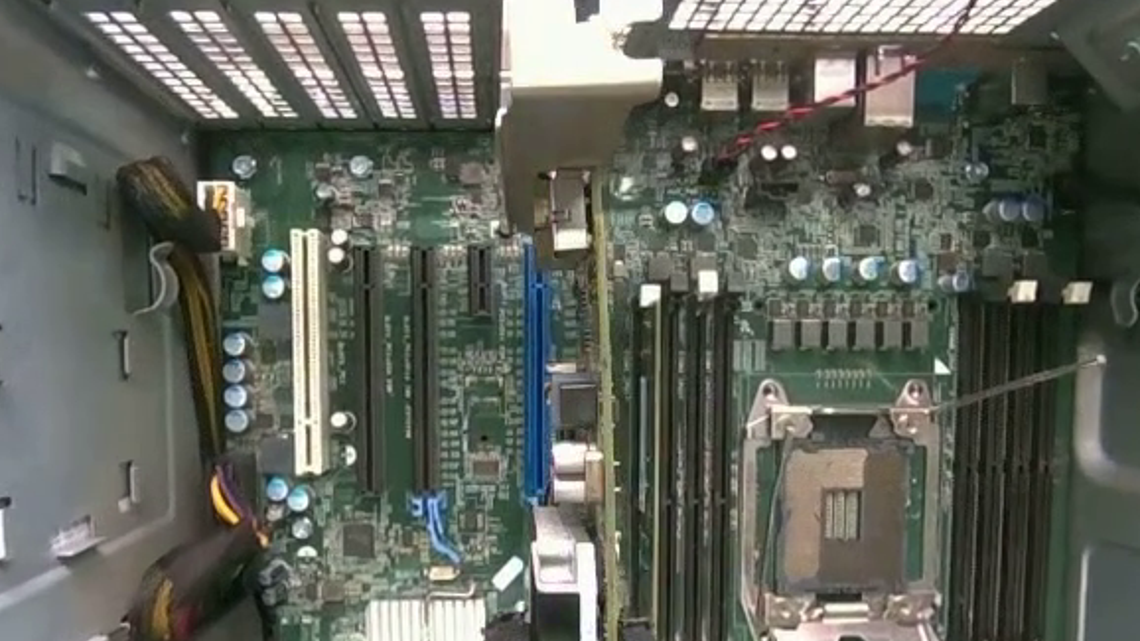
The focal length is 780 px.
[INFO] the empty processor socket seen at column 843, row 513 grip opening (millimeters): 76
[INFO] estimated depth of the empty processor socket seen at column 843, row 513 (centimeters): 29
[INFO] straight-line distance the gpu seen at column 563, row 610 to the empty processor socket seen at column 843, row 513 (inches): 8
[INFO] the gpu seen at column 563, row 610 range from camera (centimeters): 13
